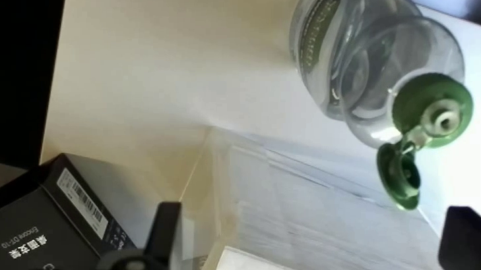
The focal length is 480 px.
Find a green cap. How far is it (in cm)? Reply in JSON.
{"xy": [431, 103], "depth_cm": 19.1}
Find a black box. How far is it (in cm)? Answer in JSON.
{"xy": [41, 225], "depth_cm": 38.8}
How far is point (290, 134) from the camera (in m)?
0.431
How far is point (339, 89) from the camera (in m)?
0.251
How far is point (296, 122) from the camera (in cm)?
42.7
